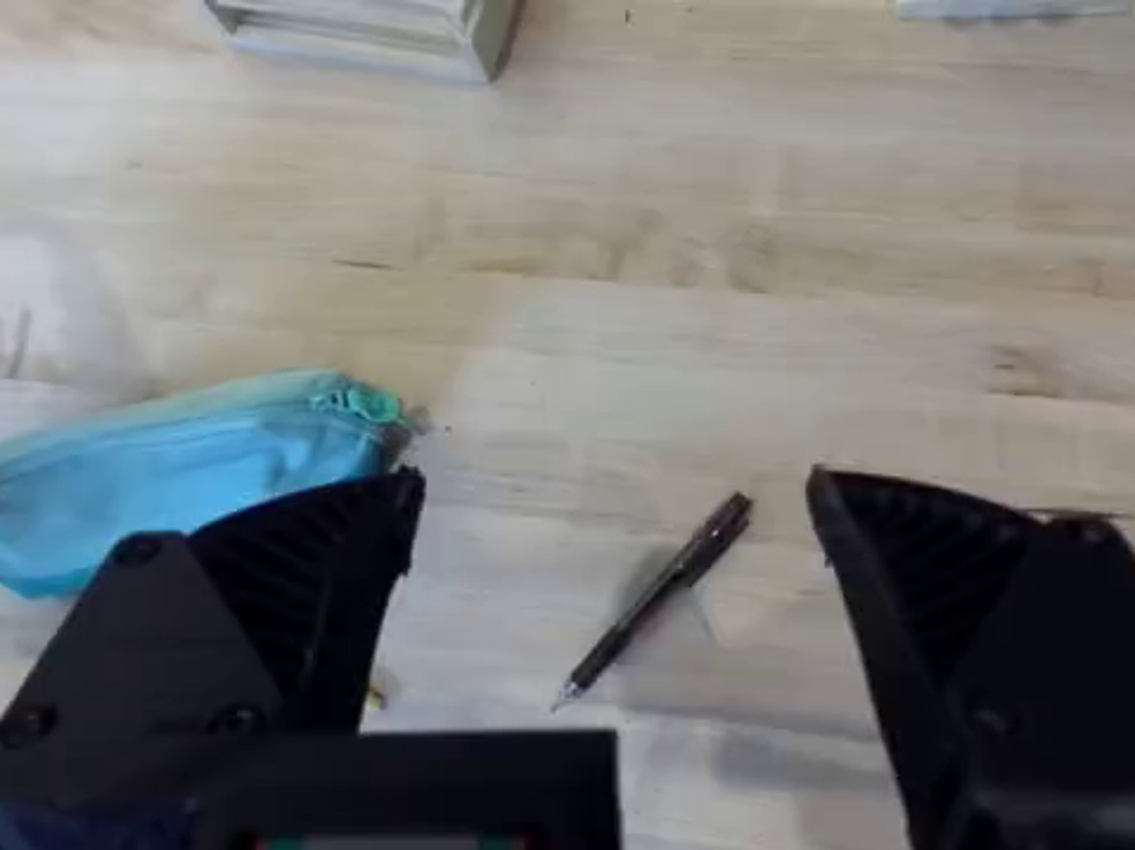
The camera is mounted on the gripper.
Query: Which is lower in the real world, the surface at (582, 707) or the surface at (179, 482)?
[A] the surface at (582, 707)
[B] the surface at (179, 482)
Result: A
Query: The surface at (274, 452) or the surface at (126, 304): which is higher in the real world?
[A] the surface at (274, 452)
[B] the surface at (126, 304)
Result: A
